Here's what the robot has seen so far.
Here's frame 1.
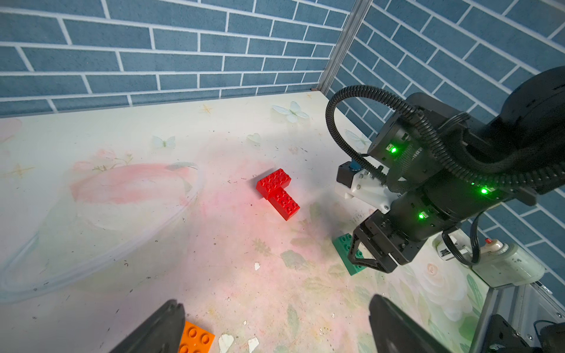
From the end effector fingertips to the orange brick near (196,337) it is 19.1 cm.
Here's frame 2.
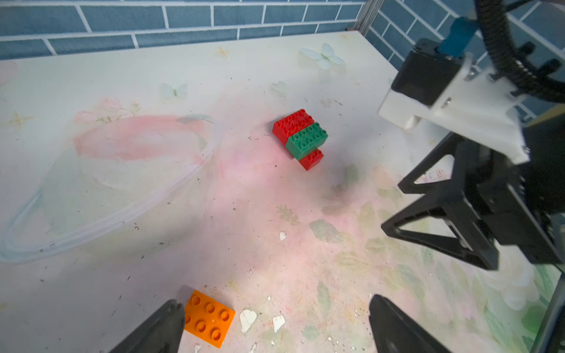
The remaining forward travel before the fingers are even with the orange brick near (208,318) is 5.6 cm.
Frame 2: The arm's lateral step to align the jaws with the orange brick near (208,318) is 6.6 cm left.
